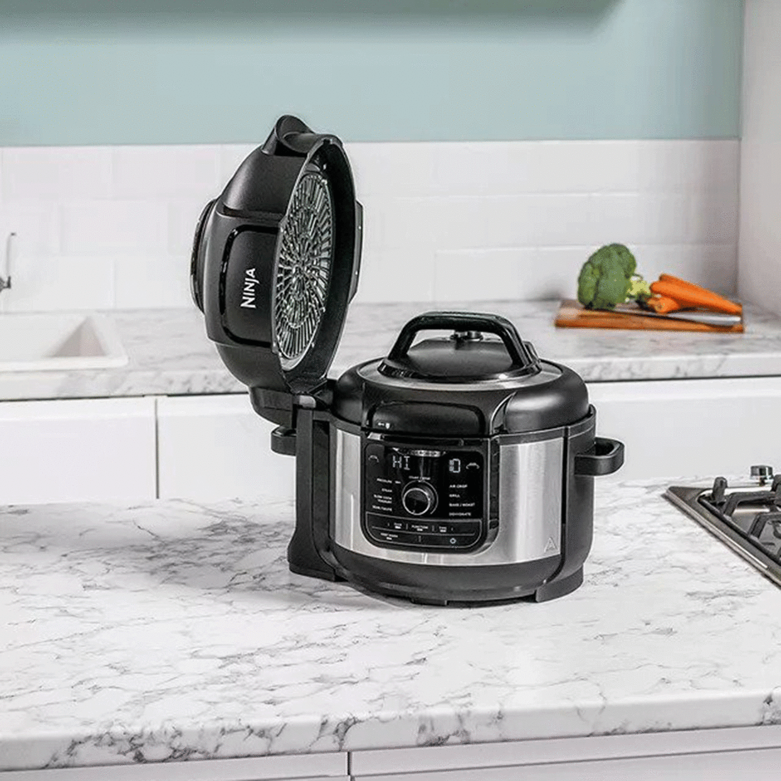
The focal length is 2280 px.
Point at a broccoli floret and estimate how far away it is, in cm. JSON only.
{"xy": [609, 278], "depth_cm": 394.8}
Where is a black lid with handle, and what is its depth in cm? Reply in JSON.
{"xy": [280, 263], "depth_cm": 232.2}
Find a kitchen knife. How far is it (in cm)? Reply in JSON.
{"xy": [685, 315], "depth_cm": 391.0}
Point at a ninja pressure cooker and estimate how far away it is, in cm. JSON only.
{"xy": [405, 417], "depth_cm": 228.6}
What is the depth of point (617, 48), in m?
4.182
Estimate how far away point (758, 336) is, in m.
3.829
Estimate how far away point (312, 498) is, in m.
2.384
